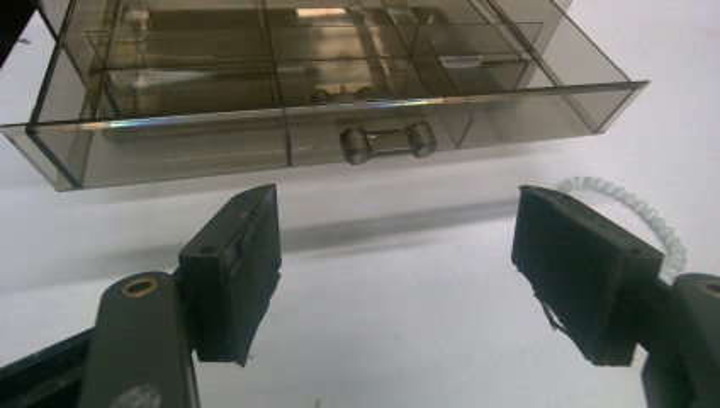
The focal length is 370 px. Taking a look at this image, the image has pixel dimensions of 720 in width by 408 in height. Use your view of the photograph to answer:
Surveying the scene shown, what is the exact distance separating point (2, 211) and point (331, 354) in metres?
0.151

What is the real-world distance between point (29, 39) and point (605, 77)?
0.330 m

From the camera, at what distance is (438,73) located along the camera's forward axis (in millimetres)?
181

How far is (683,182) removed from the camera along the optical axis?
0.691ft

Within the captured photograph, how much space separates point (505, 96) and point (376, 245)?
7.9 centimetres

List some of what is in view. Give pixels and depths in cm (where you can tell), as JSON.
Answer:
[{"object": "small bar handle", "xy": [388, 143], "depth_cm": 13.5}, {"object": "bracelet", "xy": [632, 206]}]

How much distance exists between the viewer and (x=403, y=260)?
6.28 inches

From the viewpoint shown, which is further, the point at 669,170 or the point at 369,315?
the point at 669,170

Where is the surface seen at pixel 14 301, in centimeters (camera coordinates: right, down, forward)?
(-12.5, 3.5, 13.2)

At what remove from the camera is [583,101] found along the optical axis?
150 mm

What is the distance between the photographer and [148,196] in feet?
0.549

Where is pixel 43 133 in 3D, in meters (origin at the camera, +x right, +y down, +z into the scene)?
(-0.090, -0.020, 0.103)

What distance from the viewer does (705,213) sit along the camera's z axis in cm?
19.7

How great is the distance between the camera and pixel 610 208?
19.1 cm

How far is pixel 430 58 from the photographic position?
0.601 feet

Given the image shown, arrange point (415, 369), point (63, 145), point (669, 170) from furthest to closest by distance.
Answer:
point (669, 170)
point (415, 369)
point (63, 145)

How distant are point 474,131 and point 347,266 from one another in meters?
0.077
